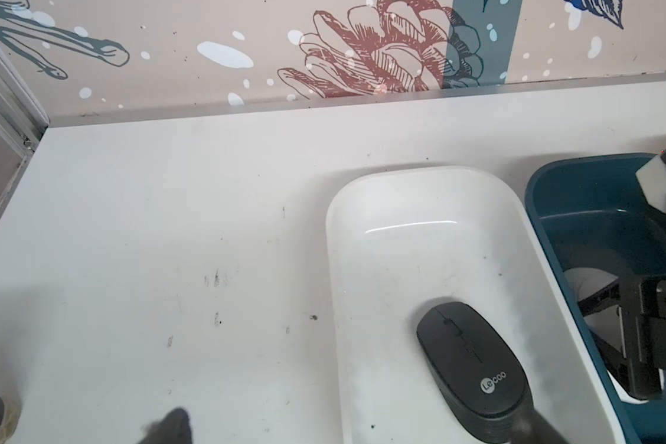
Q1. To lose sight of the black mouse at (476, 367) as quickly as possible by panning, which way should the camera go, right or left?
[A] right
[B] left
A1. B

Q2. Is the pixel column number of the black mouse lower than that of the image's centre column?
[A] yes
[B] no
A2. B

